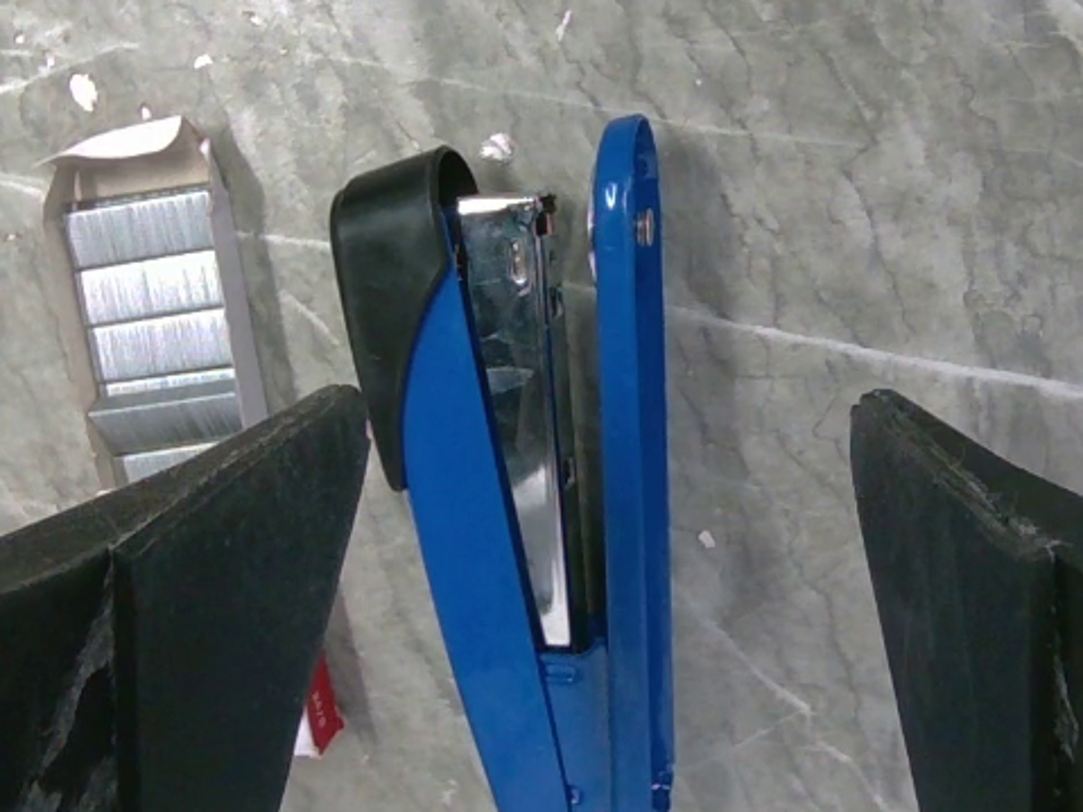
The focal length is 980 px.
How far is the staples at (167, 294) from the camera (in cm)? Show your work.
Actual span: about 4.3 cm
Edges: (60, 322), (242, 276)
Span in the image = sqrt((242 - 60)^2 + (322 - 276)^2) = 188 px
Depth = focal length * actual span / span in the image = 980 * 4.3 / 188 = 22.4 cm
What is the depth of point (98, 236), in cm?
21.3
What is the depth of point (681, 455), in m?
0.22
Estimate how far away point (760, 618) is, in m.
0.22
